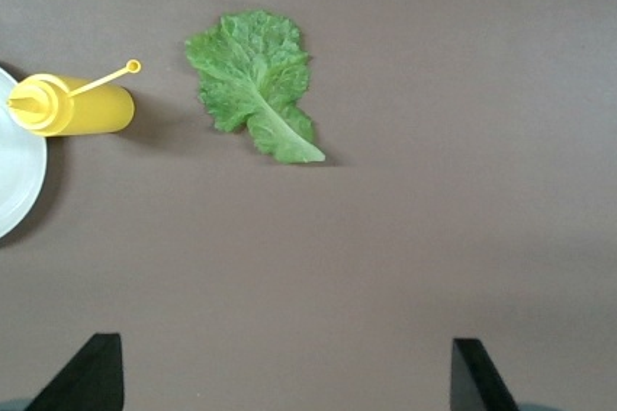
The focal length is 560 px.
### If the picture were gradually cropped from its right side, which of the yellow squeeze bottle located at <55, 106> or the leaf would survive longer?
the yellow squeeze bottle

### If the wrist camera were remounted upside down, on which side of the gripper would the yellow squeeze bottle located at <55, 106> show up in its photos, right or left?
right

